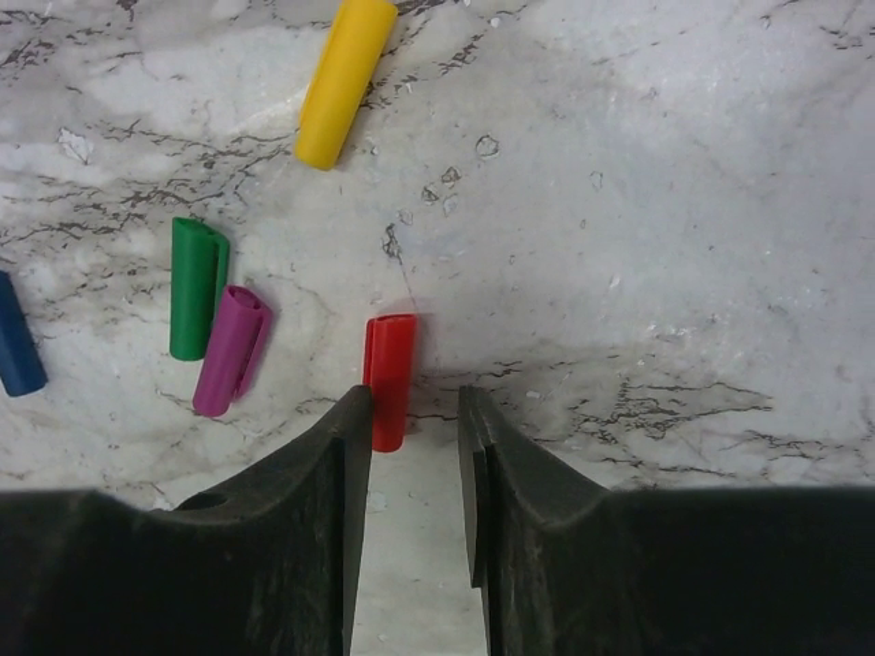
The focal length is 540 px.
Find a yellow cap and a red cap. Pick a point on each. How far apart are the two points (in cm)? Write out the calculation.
Yellow cap: at (360, 33), depth ≈ 12.4 cm
Red cap: at (390, 340), depth ≈ 14.5 cm
Gap across the image ≈ 7.2 cm
Depth gap = 14.5 − 12.4 = 2.1 cm
Total distance = √(gap across the image² + depth gap²) = √(7.2² + 2.1²) = 7.5 cm
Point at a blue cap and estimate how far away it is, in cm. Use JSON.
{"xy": [22, 375], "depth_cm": 17.6}
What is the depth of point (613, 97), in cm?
12.7
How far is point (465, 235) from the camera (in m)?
0.14
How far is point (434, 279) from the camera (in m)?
0.15
